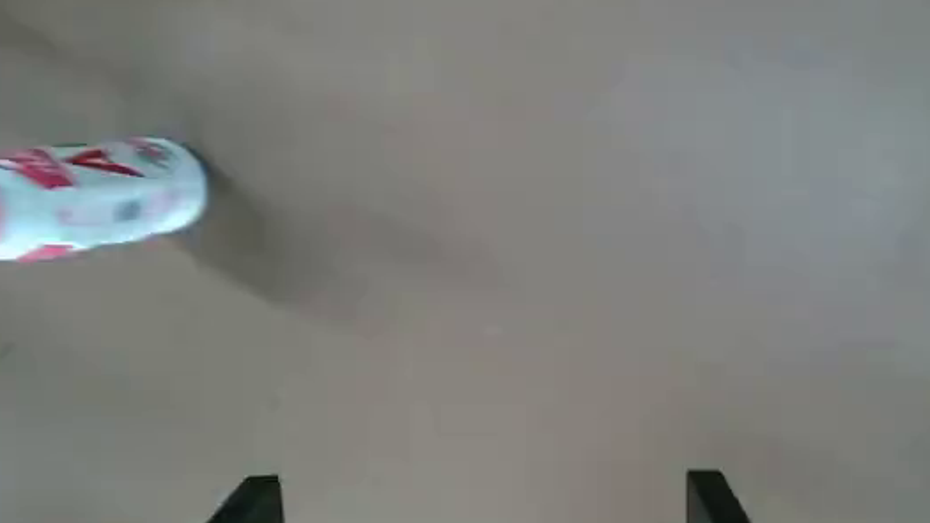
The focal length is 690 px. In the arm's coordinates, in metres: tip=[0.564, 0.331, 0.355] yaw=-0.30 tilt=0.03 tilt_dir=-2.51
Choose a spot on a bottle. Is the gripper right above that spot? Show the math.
Bottle: at (43, 202)
Spot straight below the gripper: (528, 244)
Error right in the image ≈ -0.234 m
Error up in the image ≈ 0.047 m
Image right, in the arm's axes = (cos(yaw), sin(yaw)) = (cos(-0.30), sin(-0.30)) = (0.955, -0.296)
Image up, in the arm's axes = (-sin(yaw), cos(yaw)) = (0.296, 0.955)
Move = error right × image right + error up × image up = -0.234 × (0.955, -0.296) + 0.047 × (0.296, 0.955) = (-0.210, 0.114) m
Target = tip + move = (0.564, 0.331) + (-0.210, 0.114) = (0.354, 0.445) m
Distance to move = √((-0.210)² + 0.114²) = 0.239 m
Lined up (within 0.02 m)? 0.239 ≥ 0.02, so no
